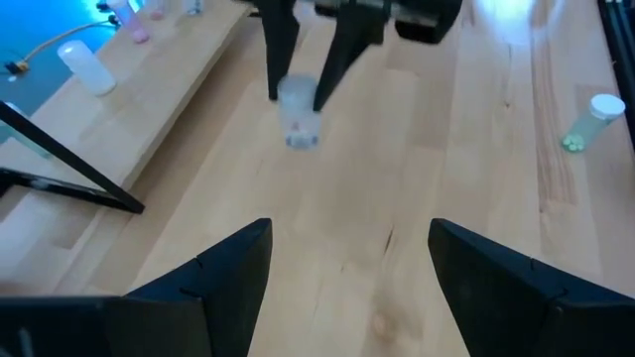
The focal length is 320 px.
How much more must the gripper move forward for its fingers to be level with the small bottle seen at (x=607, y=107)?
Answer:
Roughly 8.3in
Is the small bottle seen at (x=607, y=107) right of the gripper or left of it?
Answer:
Right
